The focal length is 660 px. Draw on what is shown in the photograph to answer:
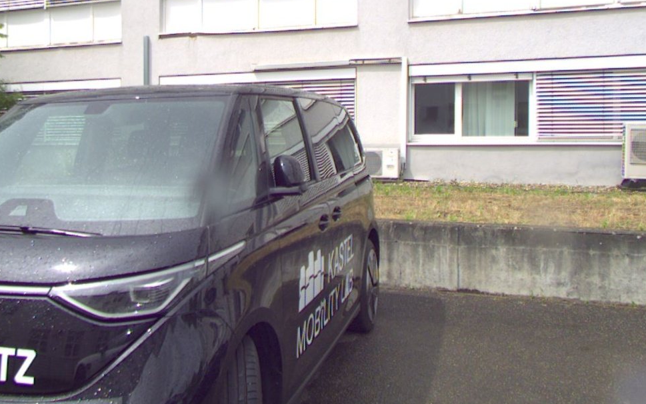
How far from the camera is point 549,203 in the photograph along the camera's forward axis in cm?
895

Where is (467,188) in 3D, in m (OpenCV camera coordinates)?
(2.28, -0.24, 11.24)

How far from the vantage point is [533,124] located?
12219mm

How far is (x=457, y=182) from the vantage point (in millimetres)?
11591

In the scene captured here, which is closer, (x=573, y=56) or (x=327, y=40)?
(x=573, y=56)

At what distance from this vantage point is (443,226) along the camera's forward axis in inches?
282

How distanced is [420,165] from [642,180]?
350cm

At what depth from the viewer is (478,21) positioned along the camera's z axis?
1219 cm

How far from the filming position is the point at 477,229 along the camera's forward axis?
7112 millimetres

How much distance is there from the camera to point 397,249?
7.30 metres

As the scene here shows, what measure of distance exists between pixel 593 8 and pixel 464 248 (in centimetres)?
658

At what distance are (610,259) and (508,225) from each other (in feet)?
3.03

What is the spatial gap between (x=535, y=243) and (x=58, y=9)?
1205 centimetres

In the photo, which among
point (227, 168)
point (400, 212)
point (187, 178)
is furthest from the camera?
point (400, 212)

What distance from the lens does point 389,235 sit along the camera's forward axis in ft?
24.0

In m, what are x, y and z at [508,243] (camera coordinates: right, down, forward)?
(1.80, 0.38, 7.03)

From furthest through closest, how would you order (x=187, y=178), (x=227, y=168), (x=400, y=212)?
(x=400, y=212)
(x=187, y=178)
(x=227, y=168)

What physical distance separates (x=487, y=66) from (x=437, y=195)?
3.33 m

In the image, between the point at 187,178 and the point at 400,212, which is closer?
the point at 187,178

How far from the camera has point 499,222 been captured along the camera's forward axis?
7097 millimetres

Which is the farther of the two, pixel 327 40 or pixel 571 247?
pixel 327 40

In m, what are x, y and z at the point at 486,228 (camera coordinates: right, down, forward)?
(1.60, 0.24, 7.07)

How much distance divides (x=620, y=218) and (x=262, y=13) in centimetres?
813
